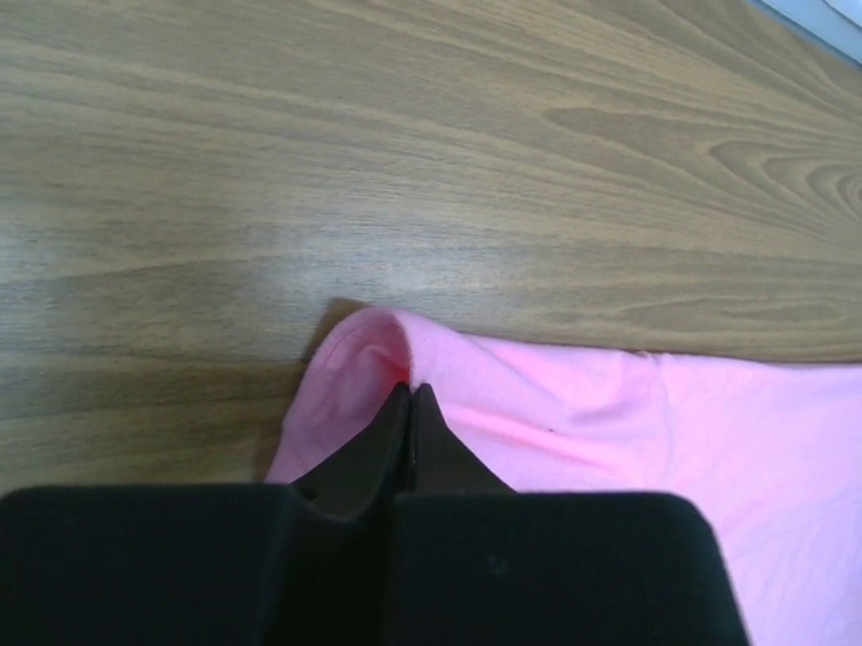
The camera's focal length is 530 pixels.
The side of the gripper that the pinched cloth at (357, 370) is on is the left.
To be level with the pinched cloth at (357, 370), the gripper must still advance 0.9 centimetres.
